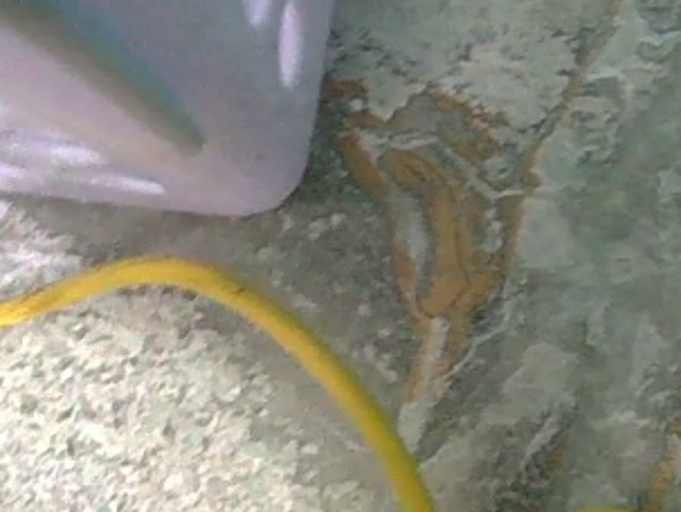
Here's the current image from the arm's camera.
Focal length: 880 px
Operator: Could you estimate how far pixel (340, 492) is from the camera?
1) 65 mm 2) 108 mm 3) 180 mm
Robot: 2)
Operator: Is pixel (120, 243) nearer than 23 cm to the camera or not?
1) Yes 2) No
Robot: 1)
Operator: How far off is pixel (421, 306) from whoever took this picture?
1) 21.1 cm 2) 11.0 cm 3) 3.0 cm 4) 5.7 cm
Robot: 2)
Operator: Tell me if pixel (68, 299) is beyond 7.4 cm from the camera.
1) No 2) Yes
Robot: 2)
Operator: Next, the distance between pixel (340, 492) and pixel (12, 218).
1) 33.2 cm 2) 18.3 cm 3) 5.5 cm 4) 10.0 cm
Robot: 3)
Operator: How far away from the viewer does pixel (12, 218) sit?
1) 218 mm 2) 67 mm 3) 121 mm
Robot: 3)
